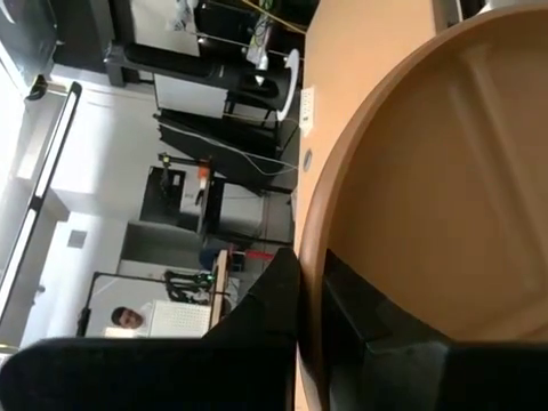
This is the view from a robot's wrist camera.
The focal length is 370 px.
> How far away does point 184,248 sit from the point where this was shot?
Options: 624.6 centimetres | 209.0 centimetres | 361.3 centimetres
361.3 centimetres
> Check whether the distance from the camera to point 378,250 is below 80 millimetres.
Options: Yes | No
No
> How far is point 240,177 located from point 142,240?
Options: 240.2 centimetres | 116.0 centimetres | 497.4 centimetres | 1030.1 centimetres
116.0 centimetres
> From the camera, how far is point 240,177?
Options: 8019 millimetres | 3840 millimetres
3840 millimetres
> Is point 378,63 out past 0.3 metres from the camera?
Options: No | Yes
Yes
